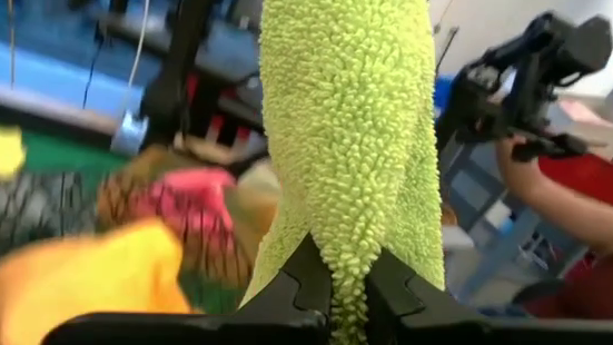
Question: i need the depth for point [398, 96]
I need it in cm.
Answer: In camera coordinates, point [398, 96] has a depth of 9.1 cm.

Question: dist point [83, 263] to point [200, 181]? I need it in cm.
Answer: The straight-line distance between point [83, 263] and point [200, 181] is 27.7 cm.

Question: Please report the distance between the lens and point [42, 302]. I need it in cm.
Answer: Along the camera's viewing axis, point [42, 302] is 28.6 cm out.

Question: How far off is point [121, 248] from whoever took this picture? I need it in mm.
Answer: In this image, the depth of point [121, 248] is roughly 334 mm.

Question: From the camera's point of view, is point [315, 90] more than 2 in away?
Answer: yes

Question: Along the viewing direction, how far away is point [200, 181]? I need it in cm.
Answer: Looking through the camera, point [200, 181] is about 58.0 cm away.

